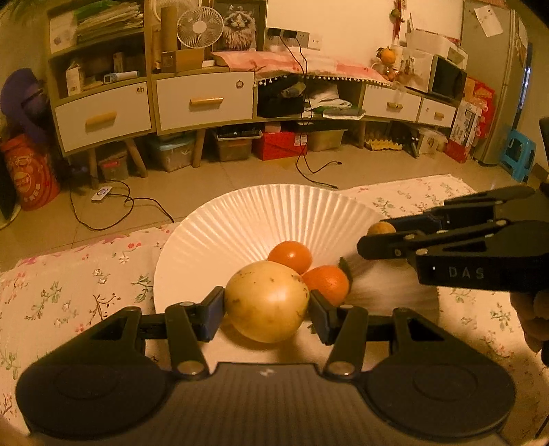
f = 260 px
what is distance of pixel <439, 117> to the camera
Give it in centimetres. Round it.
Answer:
about 125 centimetres
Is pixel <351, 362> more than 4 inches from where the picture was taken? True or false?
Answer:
false
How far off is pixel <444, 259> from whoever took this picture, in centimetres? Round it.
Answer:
about 10 centimetres
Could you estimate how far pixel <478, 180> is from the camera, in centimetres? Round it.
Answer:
about 124 centimetres
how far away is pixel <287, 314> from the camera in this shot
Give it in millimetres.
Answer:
about 130 millimetres
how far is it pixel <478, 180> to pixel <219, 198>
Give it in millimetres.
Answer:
about 1805 millimetres
